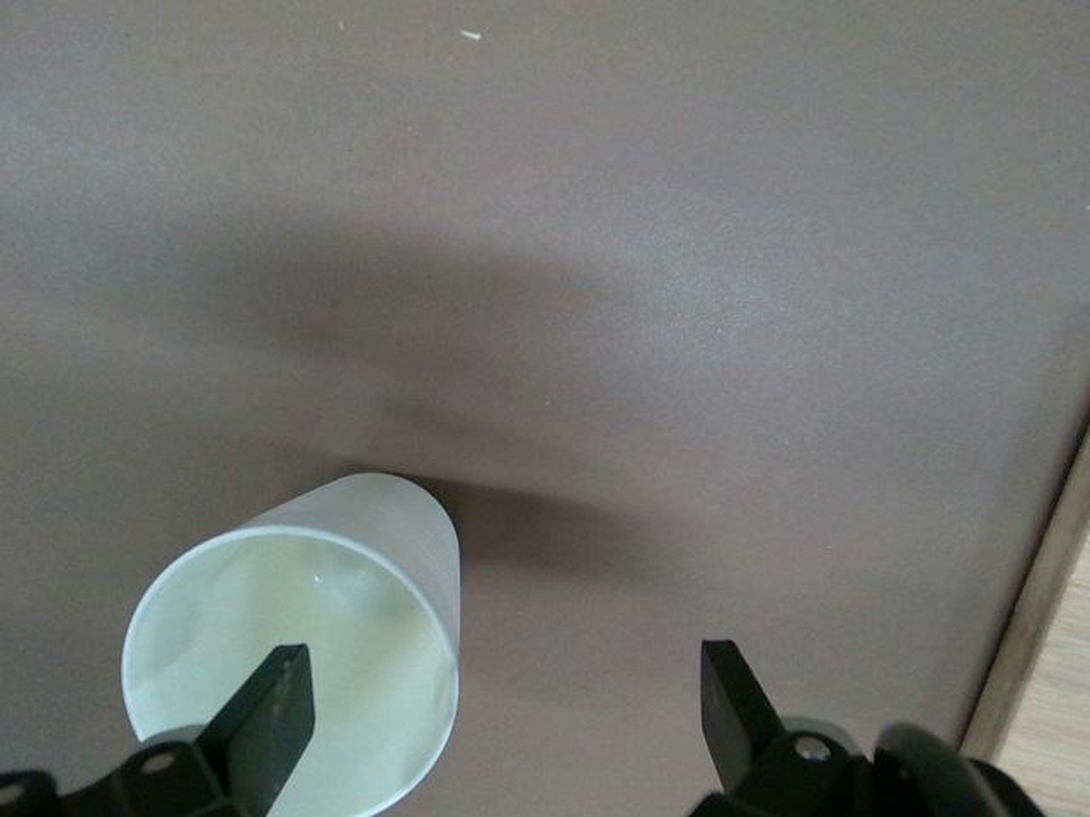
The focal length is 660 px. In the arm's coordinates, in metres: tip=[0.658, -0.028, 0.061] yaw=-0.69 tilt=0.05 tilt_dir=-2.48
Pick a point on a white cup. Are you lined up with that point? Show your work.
White cup: pixel (346, 571)
Where the gripper would land: (517, 553)
Error right in the picture ≈ -0.059 m
Error up in the picture ≈ -0.005 m
Picture right, in the arm's axes = (cos(yaw), sin(yaw)) = (cos(-0.69), sin(-0.69)) = (0.771, -0.637)
Picture up, in the arm's axes = (-sin(yaw), cos(yaw)) = (0.637, 0.771)
Move = error right × picture right + error up × picture up = -0.059 × (0.771, -0.637) + (-0.005) × (0.637, 0.771) = (-0.049, 0.034) m
Target = tip + move = (0.658, -0.028) + (-0.049, 0.034) = (0.609, 0.006) m
Length of the move = √((-0.049)² + 0.034²) = 0.060 m
Lined up (within 0.02 m)? 0.060 ≥ 0.02, so no
